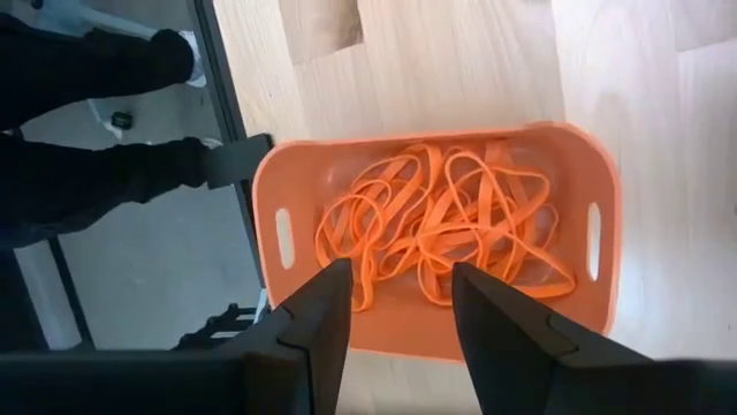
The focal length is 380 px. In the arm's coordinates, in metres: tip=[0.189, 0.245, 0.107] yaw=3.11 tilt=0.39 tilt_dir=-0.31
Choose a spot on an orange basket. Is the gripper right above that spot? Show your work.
Orange basket: pixel (308, 168)
Spot straight below the gripper: (455, 205)
Error right in the picture ≈ -0.080 m
Error up in the picture ≈ 0.015 m
Picture right, in the arm's axes = (cos(yaw), sin(yaw)) = (cos(3.11), sin(3.11)) = (-1.000, 0.032)
Picture up, in the arm's axes = (-sin(yaw), cos(yaw)) = (-0.032, -1.000)
Move = error right * picture right + error up * picture up = -0.080 * (-1.000, 0.032) + 0.015 * (-0.032, -1.000) = (0.080, -0.018) m
New position = tip + move = (0.189, 0.245) + (0.080, -0.018) = (0.269, 0.227) m
Distance to move = sqrt(0.080^2 + (-0.018)^2) = 0.082 m
Lined up (within 0.02 m)? 0.082 >= 0.02, so no
